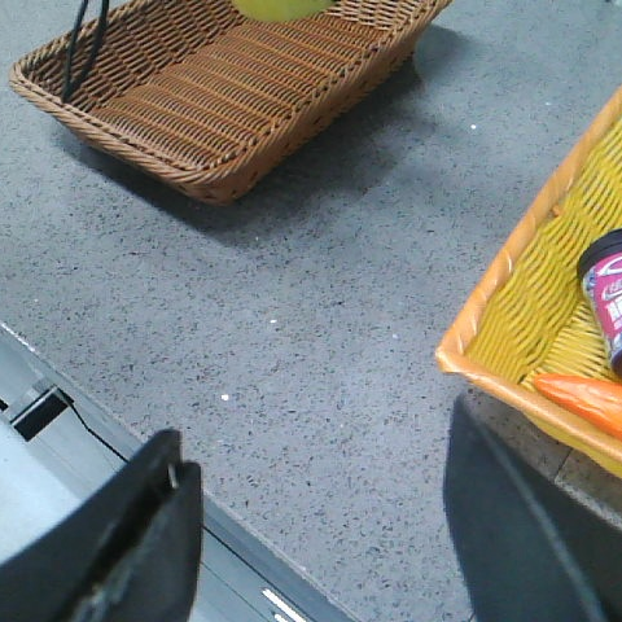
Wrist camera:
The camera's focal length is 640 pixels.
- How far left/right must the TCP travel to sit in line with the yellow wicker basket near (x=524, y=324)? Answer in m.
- 0.119 meters right.
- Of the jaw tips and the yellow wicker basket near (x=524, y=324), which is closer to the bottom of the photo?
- The jaw tips.
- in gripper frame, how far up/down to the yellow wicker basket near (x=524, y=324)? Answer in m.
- 0.072 meters down.
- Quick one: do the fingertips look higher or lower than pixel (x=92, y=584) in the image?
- Higher.
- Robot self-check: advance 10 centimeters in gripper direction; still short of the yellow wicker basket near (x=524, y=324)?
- Yes.
